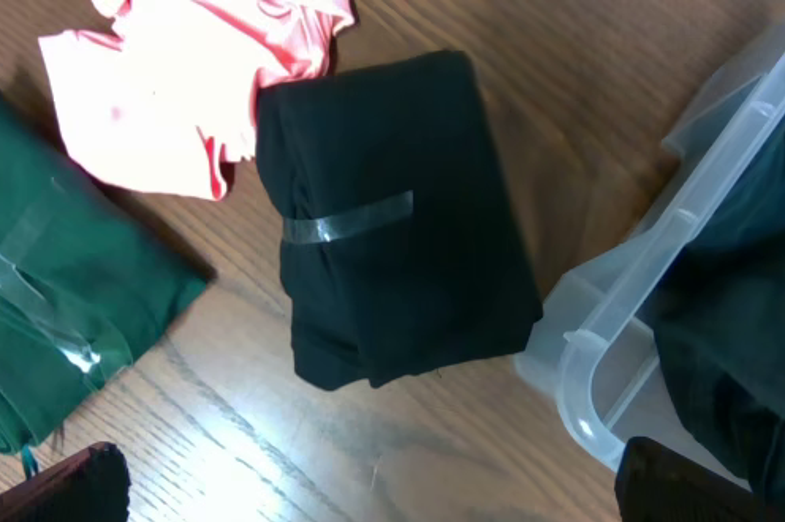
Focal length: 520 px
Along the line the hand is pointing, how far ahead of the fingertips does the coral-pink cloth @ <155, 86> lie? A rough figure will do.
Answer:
Something like 9 inches.
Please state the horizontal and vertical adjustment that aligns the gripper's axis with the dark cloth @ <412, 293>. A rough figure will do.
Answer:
It's 1 inch right and 2 inches down in the gripper's frame.
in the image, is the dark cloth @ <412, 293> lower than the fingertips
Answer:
No.
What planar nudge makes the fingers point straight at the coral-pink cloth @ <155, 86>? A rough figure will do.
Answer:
Correction is 5 inches left and 2 inches up.
